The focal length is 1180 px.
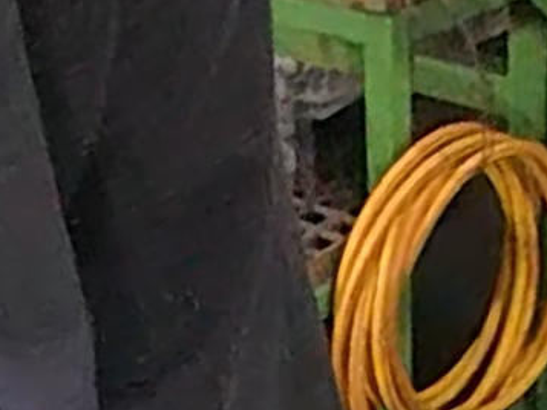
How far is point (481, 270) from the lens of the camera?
1.350 metres

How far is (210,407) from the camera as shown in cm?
29.5

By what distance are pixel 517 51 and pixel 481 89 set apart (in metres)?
0.053

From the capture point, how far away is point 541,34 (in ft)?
4.022

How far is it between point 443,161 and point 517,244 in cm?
20.2

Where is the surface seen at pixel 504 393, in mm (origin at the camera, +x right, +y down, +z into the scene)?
(263, 216, 1358)

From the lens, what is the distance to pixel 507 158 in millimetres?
1270

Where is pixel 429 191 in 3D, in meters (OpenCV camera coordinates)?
(0.154, -0.013, 1.182)

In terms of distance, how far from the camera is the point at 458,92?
4.172 feet

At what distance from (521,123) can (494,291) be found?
0.629 feet

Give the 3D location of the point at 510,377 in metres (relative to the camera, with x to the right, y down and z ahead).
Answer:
(0.266, 0.194, 1.341)

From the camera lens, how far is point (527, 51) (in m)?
1.247

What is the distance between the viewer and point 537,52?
1.242 metres

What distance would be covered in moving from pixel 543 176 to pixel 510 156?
0.039 m

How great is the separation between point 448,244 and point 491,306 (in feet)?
0.283

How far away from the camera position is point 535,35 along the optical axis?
1.231 m

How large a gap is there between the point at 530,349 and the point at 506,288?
0.243 feet

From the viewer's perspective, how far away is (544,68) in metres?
1.253
